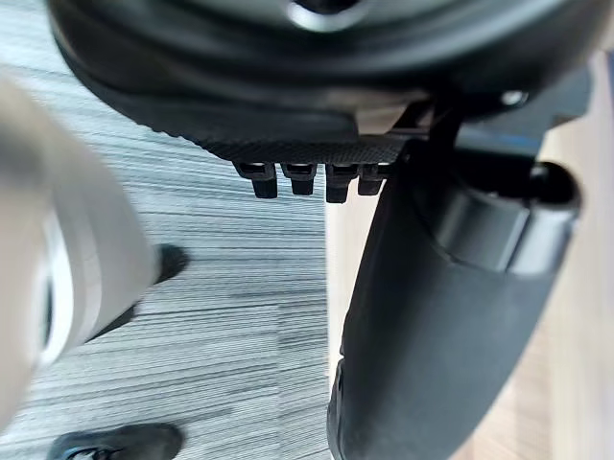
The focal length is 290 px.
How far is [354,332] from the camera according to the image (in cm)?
6.6

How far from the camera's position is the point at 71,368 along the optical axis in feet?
1.514

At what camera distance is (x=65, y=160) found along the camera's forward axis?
0.129m

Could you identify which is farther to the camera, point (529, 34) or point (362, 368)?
point (362, 368)

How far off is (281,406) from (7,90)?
63.6 cm

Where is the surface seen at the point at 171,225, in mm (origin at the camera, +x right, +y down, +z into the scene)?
(-282, -35, 545)

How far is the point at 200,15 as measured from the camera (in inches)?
1.44

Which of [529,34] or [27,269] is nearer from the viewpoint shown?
[529,34]

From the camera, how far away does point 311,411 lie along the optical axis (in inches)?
24.72

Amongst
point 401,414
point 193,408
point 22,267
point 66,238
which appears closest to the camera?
point 401,414

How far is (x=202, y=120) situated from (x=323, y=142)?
24mm

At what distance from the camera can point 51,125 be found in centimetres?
13.2

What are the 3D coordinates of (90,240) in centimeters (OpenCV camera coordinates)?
(-11.1, -0.2, 13.9)

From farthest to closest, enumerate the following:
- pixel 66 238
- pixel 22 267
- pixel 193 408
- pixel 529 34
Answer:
pixel 193 408, pixel 66 238, pixel 22 267, pixel 529 34

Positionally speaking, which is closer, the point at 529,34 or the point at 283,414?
the point at 529,34

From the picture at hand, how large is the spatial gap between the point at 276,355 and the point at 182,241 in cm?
30.2

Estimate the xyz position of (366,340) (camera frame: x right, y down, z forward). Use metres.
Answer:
(0.010, 0.021, 0.061)

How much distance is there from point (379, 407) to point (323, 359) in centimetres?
63.3

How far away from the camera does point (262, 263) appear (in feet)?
2.006

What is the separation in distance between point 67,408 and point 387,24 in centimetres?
65.7

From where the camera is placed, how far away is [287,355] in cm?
61.7

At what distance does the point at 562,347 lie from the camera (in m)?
0.246

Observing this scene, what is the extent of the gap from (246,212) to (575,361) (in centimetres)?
54.9
